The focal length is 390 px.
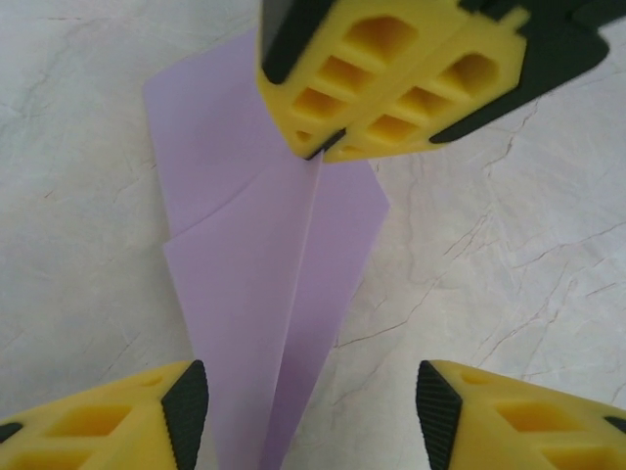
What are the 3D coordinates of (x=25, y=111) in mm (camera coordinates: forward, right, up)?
(185, -137, 61)

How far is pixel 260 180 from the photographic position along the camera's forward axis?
6.95 inches

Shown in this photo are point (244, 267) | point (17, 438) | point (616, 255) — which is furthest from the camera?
point (616, 255)

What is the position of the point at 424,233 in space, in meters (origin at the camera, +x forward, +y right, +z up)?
(0.174, 0.053, 0.001)

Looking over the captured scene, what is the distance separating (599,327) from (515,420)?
125 mm

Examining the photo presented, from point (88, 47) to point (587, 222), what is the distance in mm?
271

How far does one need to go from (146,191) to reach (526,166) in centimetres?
18.6

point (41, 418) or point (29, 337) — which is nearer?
point (41, 418)

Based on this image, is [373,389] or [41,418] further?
[373,389]

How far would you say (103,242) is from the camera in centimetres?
16.1

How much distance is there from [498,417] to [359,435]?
3.37 inches

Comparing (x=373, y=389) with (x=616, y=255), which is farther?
(x=616, y=255)

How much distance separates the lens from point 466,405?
0.222ft

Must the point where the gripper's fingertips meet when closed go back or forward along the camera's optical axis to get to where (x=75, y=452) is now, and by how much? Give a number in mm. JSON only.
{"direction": "back", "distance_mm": 36}

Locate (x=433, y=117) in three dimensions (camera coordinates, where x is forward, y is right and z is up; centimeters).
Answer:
(8.3, 2.7, 2.6)

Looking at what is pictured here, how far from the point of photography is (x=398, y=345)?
153 mm

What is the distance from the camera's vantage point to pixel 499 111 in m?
0.079

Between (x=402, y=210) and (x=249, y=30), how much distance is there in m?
0.137

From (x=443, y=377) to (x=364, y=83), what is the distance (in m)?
0.061

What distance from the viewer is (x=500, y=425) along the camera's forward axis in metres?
0.062

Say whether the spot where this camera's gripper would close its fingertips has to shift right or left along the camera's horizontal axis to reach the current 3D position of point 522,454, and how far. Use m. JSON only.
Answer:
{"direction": "right", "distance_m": 0.030}

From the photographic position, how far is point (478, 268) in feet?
0.555

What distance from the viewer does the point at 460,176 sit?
7.42 inches

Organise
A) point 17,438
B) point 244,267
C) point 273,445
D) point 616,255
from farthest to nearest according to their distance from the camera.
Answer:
point 616,255
point 244,267
point 273,445
point 17,438

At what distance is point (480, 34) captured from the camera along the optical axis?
0.060 meters

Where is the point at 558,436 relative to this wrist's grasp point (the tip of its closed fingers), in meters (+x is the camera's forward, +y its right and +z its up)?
(-0.035, 0.038, 0.005)

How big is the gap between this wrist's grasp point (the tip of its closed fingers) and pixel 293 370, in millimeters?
56
